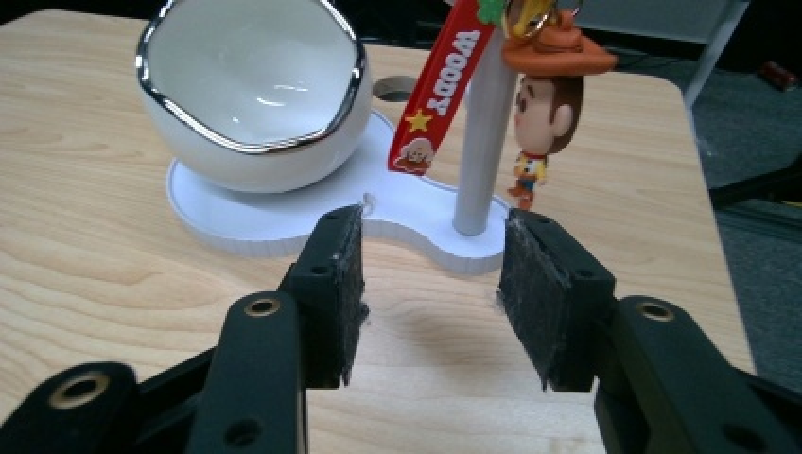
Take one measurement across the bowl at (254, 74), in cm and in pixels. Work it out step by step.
Physical size ≈ 11.8 cm
Opposite edges: (144, 96), (369, 96)
Apparent size = 369 − 144 = 225 px
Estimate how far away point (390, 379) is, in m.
0.199
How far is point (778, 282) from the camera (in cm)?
95.4
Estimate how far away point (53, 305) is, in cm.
23.5
